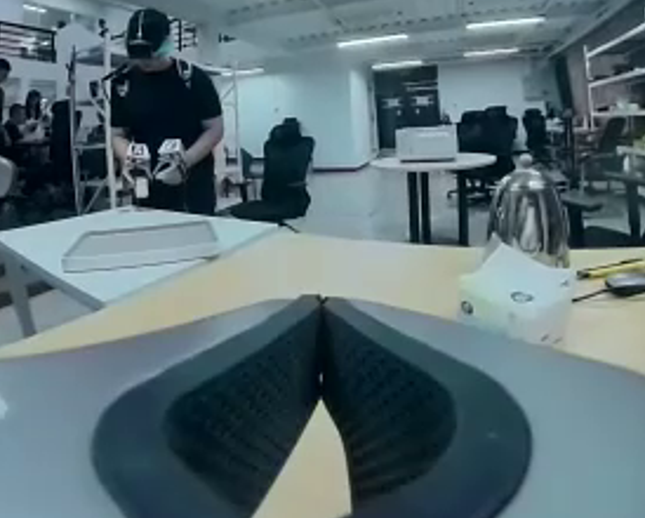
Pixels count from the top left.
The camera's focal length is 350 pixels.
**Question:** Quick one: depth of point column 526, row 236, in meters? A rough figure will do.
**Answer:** 0.5

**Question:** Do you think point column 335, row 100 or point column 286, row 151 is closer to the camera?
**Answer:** point column 286, row 151

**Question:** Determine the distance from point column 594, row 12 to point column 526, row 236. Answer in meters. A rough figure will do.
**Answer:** 5.4

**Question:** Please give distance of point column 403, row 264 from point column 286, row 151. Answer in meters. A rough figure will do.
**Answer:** 2.3

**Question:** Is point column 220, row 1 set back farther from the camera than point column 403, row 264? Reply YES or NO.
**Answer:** YES.

